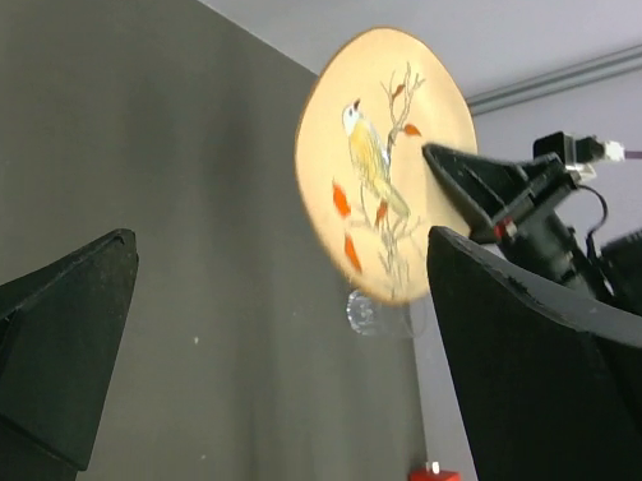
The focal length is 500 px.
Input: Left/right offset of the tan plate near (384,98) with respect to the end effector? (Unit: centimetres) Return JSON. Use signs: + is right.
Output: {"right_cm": 8.0}
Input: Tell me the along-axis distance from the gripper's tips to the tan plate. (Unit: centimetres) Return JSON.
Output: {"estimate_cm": 20.9}
